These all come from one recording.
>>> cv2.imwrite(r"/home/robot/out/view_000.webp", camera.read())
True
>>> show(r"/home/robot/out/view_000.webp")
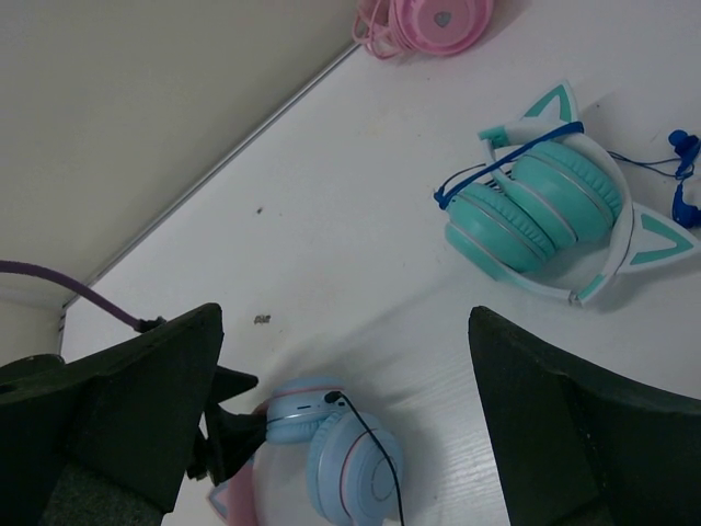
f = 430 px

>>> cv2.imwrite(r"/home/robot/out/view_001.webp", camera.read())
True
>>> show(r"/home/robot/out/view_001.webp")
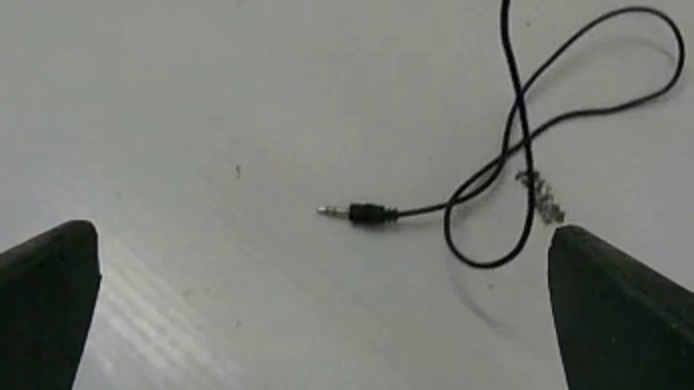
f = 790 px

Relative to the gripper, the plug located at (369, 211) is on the right.
